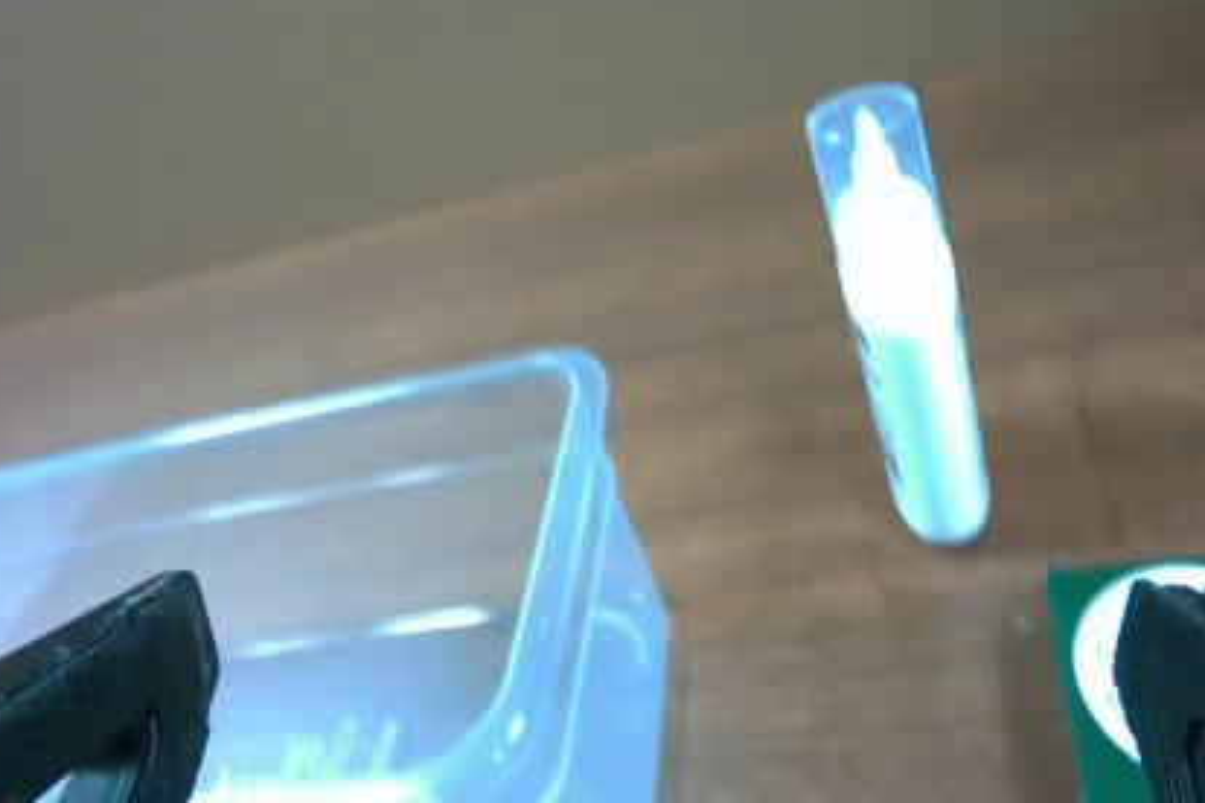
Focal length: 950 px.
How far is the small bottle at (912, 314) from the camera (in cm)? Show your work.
True span ≈ 2.9 cm
Edge pixels: (854, 328), (959, 303)
Apparent span = √((959 − 854)² + (328 − 303)²) = 108 px
Depth = focal length × true span ÷ apparent span = 950 × 2.9 ÷ 108 = 25.5 cm
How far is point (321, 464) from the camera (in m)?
0.30
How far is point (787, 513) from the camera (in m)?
0.33
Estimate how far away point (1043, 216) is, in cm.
43.1
